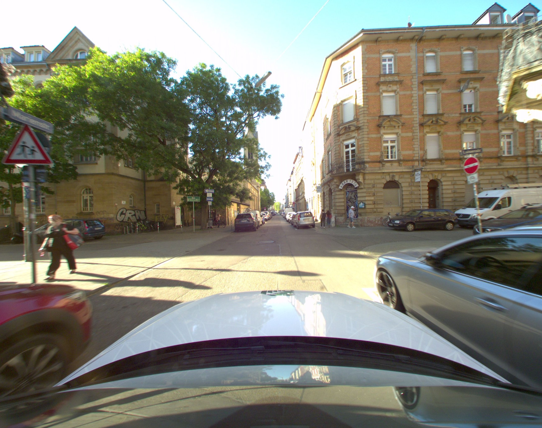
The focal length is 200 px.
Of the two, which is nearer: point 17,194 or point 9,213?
point 17,194

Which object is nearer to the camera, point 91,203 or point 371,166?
point 371,166

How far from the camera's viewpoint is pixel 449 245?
2.13 m

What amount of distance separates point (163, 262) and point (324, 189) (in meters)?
20.3

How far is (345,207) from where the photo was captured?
18305mm

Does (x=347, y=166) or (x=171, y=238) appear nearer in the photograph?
(x=171, y=238)

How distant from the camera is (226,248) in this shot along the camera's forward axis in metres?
8.88

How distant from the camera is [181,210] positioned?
24350mm

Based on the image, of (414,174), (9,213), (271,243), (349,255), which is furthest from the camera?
(9,213)

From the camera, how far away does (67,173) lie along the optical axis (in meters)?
16.0

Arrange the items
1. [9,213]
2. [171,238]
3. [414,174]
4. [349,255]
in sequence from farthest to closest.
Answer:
1. [9,213]
2. [414,174]
3. [171,238]
4. [349,255]

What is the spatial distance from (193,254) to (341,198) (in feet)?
46.5

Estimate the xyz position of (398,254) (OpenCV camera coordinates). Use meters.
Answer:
(1.87, 0.62, 3.07)

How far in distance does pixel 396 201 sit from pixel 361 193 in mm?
3067

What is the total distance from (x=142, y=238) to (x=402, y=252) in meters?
15.9

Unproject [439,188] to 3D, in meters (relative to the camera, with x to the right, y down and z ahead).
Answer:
(14.01, -2.01, 17.24)

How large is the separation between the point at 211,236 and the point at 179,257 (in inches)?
270

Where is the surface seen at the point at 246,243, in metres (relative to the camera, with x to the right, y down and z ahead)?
(-1.41, 1.51, 10.18)

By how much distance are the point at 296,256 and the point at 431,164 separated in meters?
16.6

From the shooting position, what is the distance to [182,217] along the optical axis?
22777mm

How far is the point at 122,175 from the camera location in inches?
727

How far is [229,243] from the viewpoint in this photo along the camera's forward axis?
10215 mm

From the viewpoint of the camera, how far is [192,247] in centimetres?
936
